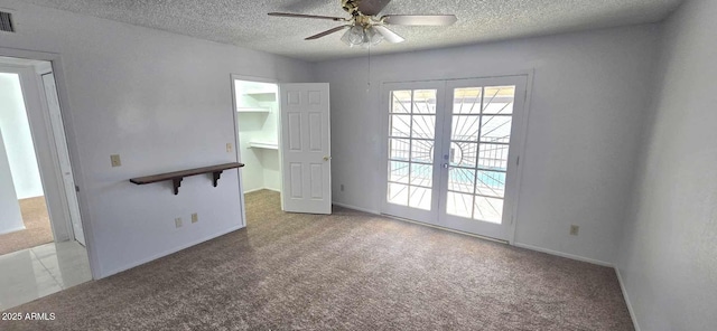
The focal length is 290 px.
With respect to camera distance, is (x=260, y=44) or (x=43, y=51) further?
(x=260, y=44)

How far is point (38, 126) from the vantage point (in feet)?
9.99

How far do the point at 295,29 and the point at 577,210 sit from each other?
3355mm

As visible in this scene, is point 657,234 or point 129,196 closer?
point 657,234

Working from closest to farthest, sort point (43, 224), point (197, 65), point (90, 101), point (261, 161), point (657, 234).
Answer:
point (657, 234), point (90, 101), point (197, 65), point (43, 224), point (261, 161)

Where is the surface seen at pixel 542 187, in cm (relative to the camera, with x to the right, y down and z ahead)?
(197, 23, 306)

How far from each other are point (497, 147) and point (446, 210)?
1023mm

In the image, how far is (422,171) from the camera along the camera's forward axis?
3.79 meters

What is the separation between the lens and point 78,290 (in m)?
2.43

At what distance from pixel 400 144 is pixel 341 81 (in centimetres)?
134

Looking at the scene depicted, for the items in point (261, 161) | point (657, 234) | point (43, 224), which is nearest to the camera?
point (657, 234)

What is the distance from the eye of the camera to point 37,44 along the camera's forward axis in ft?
7.09

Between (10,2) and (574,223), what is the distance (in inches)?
200

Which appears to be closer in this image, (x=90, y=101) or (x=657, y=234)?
(x=657, y=234)

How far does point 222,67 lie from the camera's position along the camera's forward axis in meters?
3.35

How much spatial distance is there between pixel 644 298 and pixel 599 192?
1131mm

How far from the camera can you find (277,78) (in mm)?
4016

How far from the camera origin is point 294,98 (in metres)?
4.05

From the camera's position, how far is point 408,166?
3.90 metres

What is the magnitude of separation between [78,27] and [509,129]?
4.08m

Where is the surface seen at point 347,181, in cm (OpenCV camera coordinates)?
(-17, 26, 455)

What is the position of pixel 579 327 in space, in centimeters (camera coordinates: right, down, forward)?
(157, 115, 203)

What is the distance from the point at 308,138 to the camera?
4129mm
